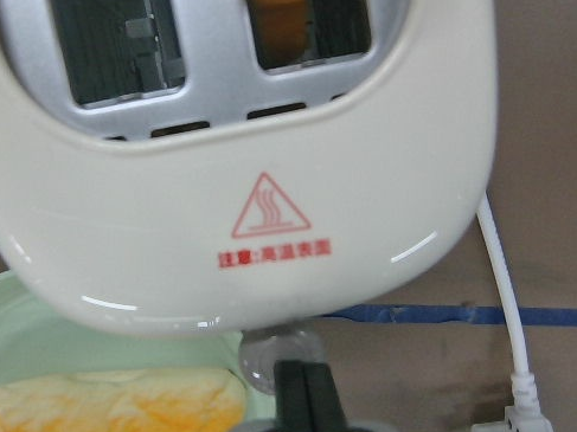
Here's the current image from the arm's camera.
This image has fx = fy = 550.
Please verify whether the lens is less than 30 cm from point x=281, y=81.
Yes
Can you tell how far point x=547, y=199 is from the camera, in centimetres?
Approximately 29.1 cm
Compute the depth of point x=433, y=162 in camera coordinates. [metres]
Approximately 0.124 m
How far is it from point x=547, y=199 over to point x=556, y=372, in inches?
Approximately 3.8 in
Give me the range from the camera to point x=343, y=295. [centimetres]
Approximately 12.9 cm
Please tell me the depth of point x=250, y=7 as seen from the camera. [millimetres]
Approximately 120 mm
